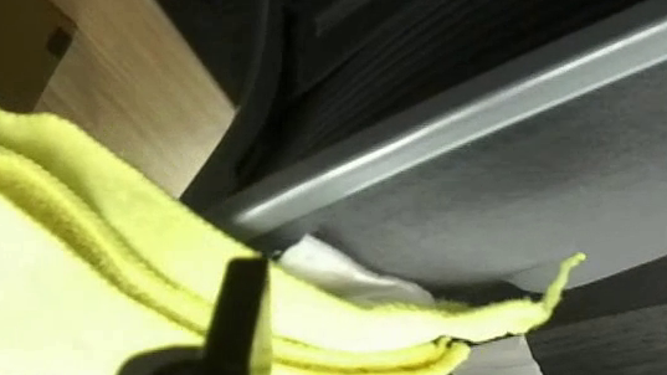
Pixel (404, 124) is how far from the camera?
Answer:
0.203 meters.
Please report the distance between the lens and pixel (345, 143).
Answer:
0.215 meters.
Looking at this photo, what's the depth of pixel (124, 178)?
Answer:
0.231 meters.
Please report the distance between the lens and pixel (11, 67).
Answer:
0.549 meters.
